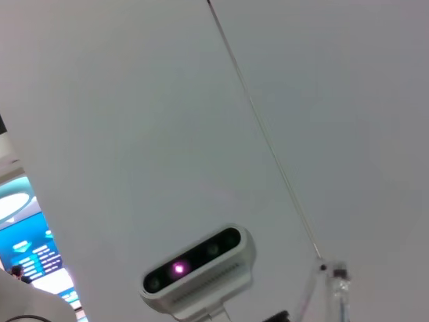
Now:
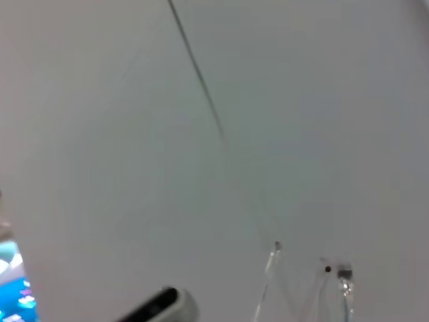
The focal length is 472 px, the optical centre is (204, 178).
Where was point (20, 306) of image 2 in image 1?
[47, 237]
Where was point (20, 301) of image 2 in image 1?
[47, 233]
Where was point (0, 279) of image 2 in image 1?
[22, 212]
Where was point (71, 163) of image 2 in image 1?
[72, 90]
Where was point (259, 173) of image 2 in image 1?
[269, 91]
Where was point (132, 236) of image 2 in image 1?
[141, 163]
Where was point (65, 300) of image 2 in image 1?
[79, 229]
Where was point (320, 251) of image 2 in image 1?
[334, 168]
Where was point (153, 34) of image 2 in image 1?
out of view
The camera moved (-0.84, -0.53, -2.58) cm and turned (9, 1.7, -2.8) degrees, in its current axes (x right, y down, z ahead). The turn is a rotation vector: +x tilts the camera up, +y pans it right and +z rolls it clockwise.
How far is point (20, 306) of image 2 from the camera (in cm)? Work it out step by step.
In image 1: (47, 237)
Lens distortion: small
Without the rotation = (47, 237) rotated by (-9, -1.7, 2.8) degrees = (21, 307)
Shift in x = 21 - 20 = 1 px, too small to triangulate
Estimated depth: about 481.5 cm
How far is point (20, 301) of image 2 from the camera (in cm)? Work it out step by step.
In image 1: (47, 233)
Lens distortion: small
Without the rotation = (47, 233) rotated by (-9, -1.7, 2.8) degrees = (22, 303)
Shift in x = 22 - 20 = 2 px, too small to triangulate
Estimated depth: about 483.4 cm
